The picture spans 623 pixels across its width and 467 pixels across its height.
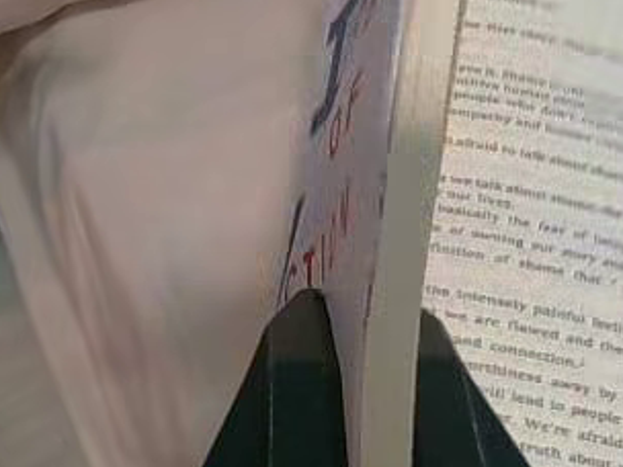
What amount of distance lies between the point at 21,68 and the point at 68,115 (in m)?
0.039

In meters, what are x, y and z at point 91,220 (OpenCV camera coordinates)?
(-0.090, -0.005, 0.336)

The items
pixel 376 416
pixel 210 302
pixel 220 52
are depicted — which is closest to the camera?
pixel 376 416

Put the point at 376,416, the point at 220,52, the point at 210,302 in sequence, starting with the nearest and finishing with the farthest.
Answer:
the point at 376,416 → the point at 210,302 → the point at 220,52

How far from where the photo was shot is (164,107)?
0.351 meters

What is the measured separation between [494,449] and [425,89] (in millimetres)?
33

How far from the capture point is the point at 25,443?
2.759 feet

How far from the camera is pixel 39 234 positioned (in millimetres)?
411

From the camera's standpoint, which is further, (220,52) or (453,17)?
(220,52)

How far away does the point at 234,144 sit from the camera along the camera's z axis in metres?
0.346

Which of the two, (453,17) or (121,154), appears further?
(121,154)

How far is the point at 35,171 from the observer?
14.57 inches

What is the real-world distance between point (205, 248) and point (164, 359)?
45mm

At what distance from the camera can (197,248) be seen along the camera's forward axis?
0.322m

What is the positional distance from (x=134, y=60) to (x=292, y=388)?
30.6cm

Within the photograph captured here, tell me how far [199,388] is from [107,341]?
0.194 feet

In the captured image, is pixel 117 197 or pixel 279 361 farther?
pixel 117 197

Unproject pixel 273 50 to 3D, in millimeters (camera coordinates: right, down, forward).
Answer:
(-17, -83, 378)

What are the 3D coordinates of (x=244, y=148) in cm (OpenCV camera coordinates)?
(-2.8, -3.5, 34.5)

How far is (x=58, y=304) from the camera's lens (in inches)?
15.99

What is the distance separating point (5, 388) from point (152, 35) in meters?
0.604

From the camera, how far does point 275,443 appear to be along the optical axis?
0.242 ft

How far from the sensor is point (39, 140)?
0.361 metres
